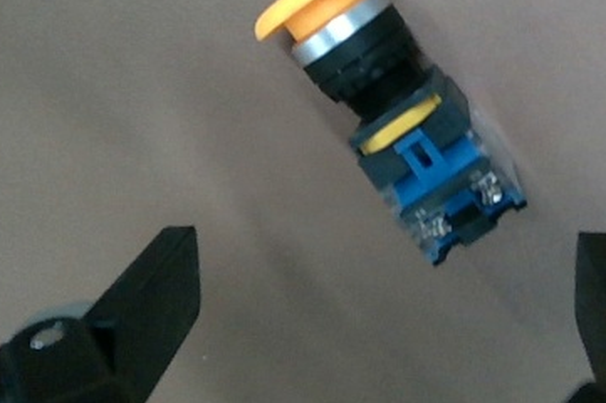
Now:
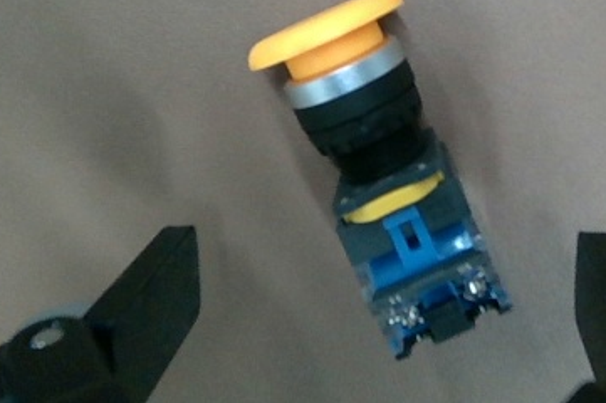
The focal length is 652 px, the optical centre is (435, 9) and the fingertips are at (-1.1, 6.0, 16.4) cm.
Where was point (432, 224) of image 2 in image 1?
[439, 142]
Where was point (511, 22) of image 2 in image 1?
out of view
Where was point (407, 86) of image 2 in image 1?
[395, 26]
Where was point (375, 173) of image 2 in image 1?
[382, 107]
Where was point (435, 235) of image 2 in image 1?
[444, 151]
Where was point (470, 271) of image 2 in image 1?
[482, 177]
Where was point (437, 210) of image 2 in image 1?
[440, 128]
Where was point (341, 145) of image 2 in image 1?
[346, 88]
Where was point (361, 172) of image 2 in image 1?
[370, 108]
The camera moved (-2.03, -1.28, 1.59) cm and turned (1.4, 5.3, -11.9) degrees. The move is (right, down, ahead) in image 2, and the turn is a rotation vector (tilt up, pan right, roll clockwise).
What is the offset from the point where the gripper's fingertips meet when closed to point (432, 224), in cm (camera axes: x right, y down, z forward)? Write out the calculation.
Match in image 1: (439, 142)
Lens distortion: small
Corrected for the turn = (439, 142) rotated by (-1.4, -5.3, 11.9) degrees = (349, 151)
Parallax in x = 349 - 432 = -83 px
Pixels from centre = 349 - 435 = -86 px
Depth = (focal length * move right - pixels from centre * move ahead) / parallax = (652 * (-2.03) - (-86) * 1.59) / (-83) = (-1323.56 - (-136.74)) / (-83) = -1186.82 / (-83) = 14.3 cm
Right of the camera = (x - centre x) * depth / focal length = (432 - 435) * 14.3 / 652 = -0.1 cm
Down from the camera = (y - centre y) * depth / focal length = (224 - 9) * 14.3 / 652 = 4.7 cm
From the fingertips = (right, down, depth) - fingertips = (-0.1, 4.7, 14.3) - (-1.1, 6.0, 16.4) = (1.0, -1.3, -2.1) cm
Between the fingers? maybe
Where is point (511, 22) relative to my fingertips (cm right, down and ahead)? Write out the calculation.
Match in image 1: out of view, so can't triangulate
Depth ~ 17.8 cm
Right of the camera = (x - centre x) * depth / focal length = (511 - 435) * 17.8 / 652 = 2.1 cm
Down from the camera = (y - centre y) * depth / focal length = (22 - 9) * 17.8 / 652 = 0.4 cm
From the fingertips = (right, down, depth) - fingertips = (2.1, 0.4, 17.8) - (-1.1, 6.0, 16.4) = (3.2, -5.6, 1.4) cm
Between the fingers? no
